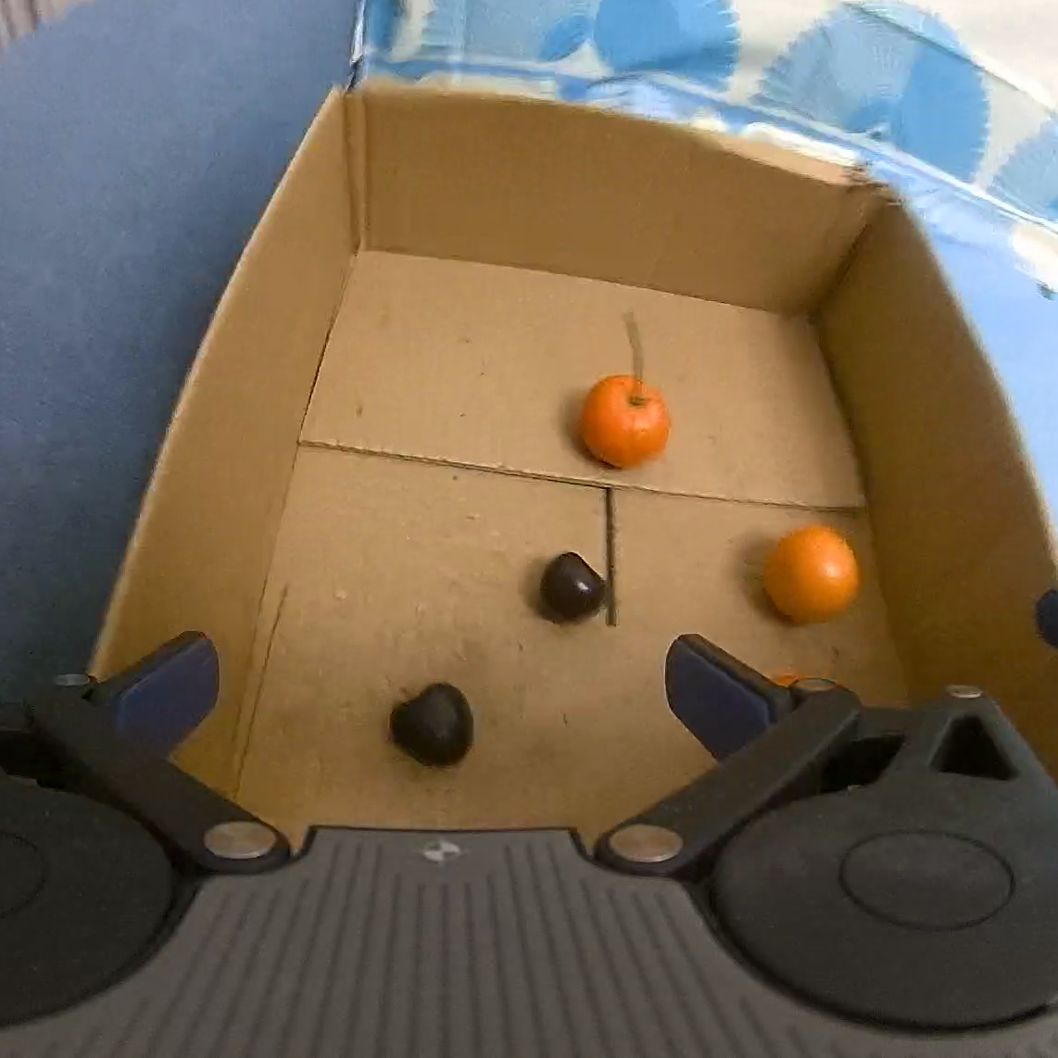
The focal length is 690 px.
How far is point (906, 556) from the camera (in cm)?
25.2
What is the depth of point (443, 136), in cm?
29.8
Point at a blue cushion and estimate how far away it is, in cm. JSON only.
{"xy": [31, 429], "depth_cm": 17.5}
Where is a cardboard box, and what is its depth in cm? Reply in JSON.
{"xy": [245, 373], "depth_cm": 21.8}
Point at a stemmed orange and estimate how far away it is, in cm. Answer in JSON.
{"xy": [624, 421], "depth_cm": 27.4}
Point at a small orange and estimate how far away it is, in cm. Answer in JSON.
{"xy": [812, 574], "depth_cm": 23.9}
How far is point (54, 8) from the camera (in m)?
0.650
